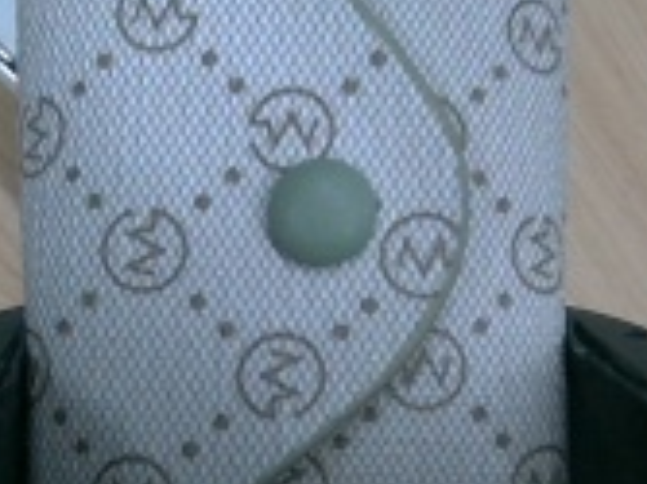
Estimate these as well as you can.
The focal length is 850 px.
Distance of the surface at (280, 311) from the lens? About 2.9 inches
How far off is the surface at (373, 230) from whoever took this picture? About 3.0 inches
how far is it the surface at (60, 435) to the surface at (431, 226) About 1.5 inches
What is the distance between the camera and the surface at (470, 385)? About 3.1 inches
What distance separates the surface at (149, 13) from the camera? About 3.0 inches
